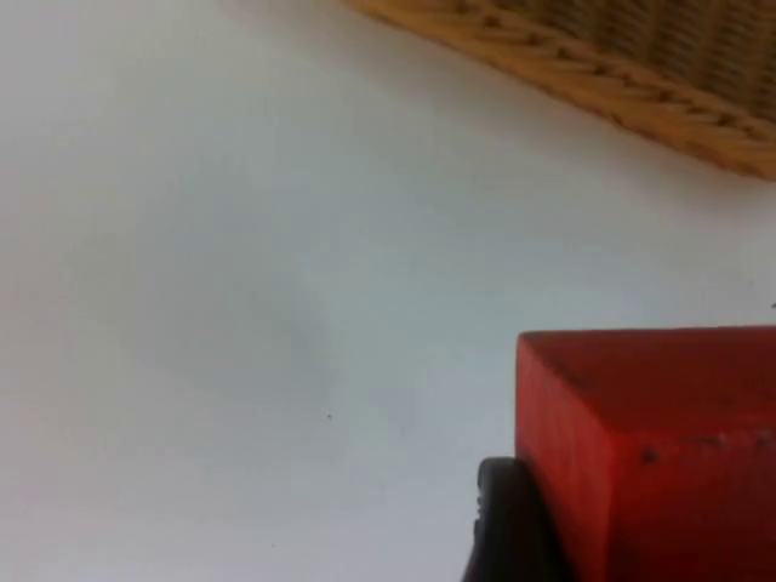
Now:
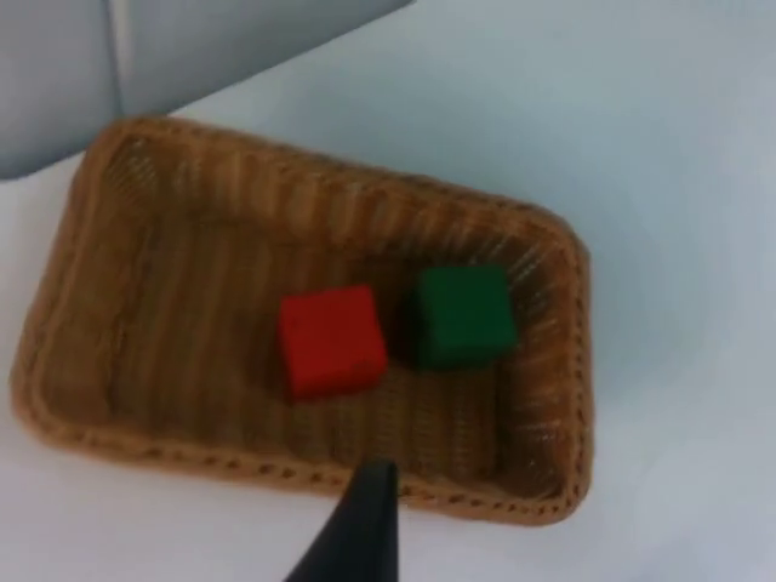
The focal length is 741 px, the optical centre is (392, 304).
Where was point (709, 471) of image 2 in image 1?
out of view
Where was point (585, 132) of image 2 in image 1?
out of view
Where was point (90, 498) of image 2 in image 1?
[291, 75]
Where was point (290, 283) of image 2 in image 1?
out of view
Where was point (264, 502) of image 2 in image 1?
[500, 130]
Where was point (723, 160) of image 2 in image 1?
out of view
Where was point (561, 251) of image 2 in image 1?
out of view
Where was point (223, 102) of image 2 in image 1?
out of view
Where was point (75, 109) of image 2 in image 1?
out of view
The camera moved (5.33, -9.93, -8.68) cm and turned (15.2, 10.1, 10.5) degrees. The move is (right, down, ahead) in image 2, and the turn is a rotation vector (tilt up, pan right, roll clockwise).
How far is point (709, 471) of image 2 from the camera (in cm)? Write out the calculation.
Match in image 1: out of view, so can't triangulate
Depth by eye ≈ 49.5 cm
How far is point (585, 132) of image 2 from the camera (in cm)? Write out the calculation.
Match in image 1: out of view, so can't triangulate
Depth by eye ≈ 58.7 cm
